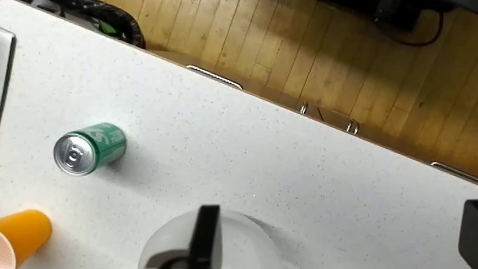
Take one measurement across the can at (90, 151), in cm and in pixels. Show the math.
Real size: about 5.2 cm
Edge pixels: (83, 128), (96, 167)
Size in the image = sqrt((96 - 83)^2 + (167 - 128)^2) = 41 px
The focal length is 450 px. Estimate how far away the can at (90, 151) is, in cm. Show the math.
Distance = focal length * real size / size in the image = 450 * 5.2 / 41 = 57.1 cm
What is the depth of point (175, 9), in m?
1.490
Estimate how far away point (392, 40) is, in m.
1.447
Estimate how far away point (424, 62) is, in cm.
145.4
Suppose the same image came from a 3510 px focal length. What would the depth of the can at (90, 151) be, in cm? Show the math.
Distance = focal length * real size / size in the image = 3510 * 5.2 / 41 = 445.2 cm
